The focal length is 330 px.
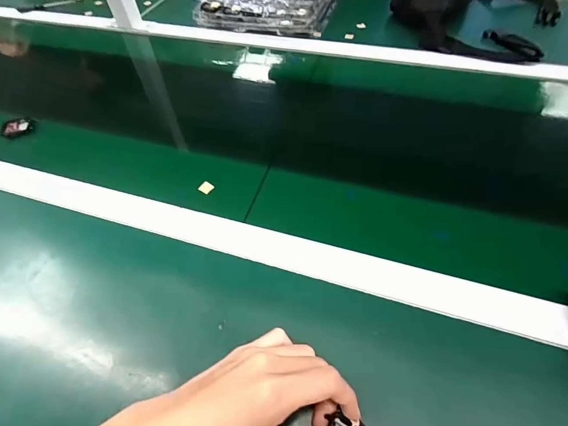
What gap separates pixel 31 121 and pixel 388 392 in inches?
27.51

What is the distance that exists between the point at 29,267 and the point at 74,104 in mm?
931

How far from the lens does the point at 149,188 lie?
0.604 metres

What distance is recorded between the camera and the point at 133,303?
32.55 inches

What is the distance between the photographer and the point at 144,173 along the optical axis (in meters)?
0.595

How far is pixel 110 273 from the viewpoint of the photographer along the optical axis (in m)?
0.796

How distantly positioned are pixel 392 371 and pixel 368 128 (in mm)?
400

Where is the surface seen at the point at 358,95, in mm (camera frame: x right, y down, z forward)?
(138, -220, 604)

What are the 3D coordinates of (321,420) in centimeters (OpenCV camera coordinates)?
(2.9, 16.2, 27.0)

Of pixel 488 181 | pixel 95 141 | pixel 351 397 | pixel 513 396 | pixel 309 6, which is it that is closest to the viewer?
pixel 351 397

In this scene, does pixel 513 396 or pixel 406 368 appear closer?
pixel 513 396

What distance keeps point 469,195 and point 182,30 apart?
25.87 inches

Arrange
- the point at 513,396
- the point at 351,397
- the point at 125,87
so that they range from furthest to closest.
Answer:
the point at 125,87
the point at 513,396
the point at 351,397

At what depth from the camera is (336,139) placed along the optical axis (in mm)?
627

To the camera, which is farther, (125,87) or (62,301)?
(125,87)

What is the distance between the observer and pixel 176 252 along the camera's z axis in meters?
0.867

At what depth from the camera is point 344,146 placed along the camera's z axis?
0.618m

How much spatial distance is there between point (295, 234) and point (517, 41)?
1.757 feet

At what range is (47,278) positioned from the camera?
701 millimetres

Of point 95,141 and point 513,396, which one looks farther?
point 95,141

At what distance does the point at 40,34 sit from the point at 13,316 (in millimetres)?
1392

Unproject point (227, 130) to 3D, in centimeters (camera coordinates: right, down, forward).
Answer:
(-16.2, -24.0, 93.3)

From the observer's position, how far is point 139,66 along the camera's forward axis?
775 mm
